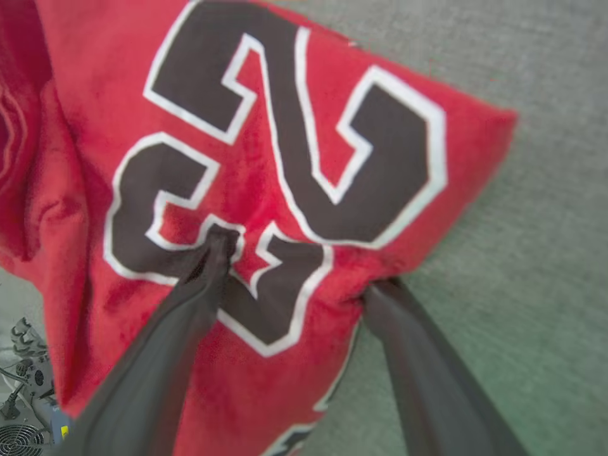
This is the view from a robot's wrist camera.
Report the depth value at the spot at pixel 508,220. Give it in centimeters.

about 8.2 centimeters

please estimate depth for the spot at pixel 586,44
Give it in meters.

about 0.076 meters

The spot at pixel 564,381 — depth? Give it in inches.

about 3.1 inches

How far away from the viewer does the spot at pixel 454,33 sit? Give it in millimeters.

about 86 millimeters

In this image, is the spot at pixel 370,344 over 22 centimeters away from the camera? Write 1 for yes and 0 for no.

0

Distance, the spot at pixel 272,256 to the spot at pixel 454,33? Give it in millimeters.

about 81 millimeters

